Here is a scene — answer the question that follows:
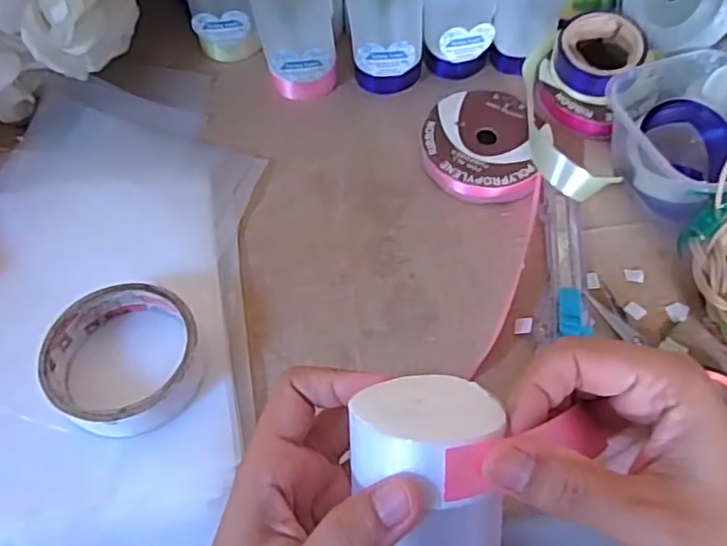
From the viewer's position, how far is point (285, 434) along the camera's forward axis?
24.2 centimetres

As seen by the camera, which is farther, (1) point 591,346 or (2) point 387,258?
(2) point 387,258

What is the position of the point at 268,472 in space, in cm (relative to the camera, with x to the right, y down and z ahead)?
(-3.4, 7.2, 23.2)

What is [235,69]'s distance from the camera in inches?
21.57

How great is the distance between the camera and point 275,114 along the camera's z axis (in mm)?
511

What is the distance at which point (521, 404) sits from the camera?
8.15 inches

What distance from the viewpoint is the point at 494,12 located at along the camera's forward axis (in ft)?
1.66

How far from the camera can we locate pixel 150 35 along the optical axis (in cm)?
56.8

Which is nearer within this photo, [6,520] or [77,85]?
[6,520]

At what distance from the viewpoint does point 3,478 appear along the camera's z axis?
1.165 feet

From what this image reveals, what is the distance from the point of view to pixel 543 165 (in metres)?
0.43

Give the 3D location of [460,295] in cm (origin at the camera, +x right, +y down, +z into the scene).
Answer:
(6.5, 1.5, 41.9)

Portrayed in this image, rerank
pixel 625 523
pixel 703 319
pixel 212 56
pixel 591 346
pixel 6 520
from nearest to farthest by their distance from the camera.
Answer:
pixel 625 523 < pixel 591 346 < pixel 6 520 < pixel 703 319 < pixel 212 56

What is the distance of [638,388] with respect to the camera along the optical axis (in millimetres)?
206

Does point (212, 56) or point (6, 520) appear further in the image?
point (212, 56)

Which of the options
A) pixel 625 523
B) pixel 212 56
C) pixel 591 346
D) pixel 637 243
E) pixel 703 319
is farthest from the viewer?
pixel 212 56

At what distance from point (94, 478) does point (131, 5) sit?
343 millimetres

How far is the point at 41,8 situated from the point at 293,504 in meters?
0.40

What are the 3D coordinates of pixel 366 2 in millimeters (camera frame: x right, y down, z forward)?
(4, -199, 479)

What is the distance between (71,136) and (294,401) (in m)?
0.35

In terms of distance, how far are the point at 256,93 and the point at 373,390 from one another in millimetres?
365

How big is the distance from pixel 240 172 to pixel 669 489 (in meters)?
0.37

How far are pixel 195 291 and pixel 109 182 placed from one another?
0.392 feet
